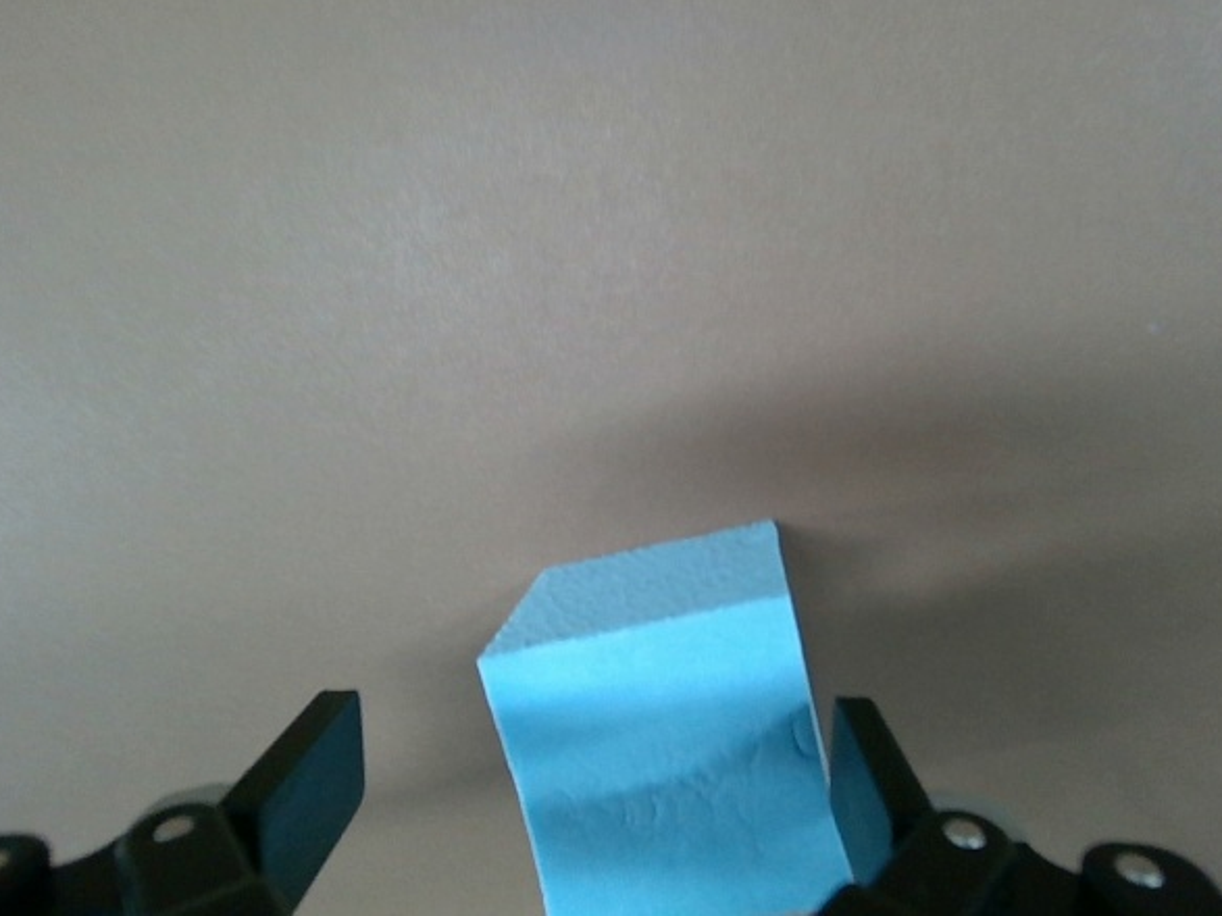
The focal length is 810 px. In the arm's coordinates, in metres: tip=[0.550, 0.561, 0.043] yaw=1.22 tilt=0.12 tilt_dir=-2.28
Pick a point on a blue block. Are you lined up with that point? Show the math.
Blue block: pixel (644, 675)
Spot straight below the gripper: (603, 712)
Offset right in the image ≈ 0.010 m
Offset up in the image ≈ 0.013 m
Image right, in the arm's axes = (cos(yaw), sin(yaw)) = (cos(1.22), sin(1.22)) = (0.344, 0.939)
Image up, in the arm's axes = (-sin(yaw), cos(yaw)) = (-0.939, 0.344)
Move = offset right · image right + offset up · image up = 0.010 · (0.344, 0.939) + 0.013 · (-0.939, 0.344) = (-0.009, 0.014) m
Goal = tip + move = (0.550, 0.561) + (-0.009, 0.014) = (0.541, 0.575) m
Length of the move = √((-0.009)² + 0.014²) = 0.017 m
Lined up (within 0.02 m)? 0.017 < 0.02, so yes
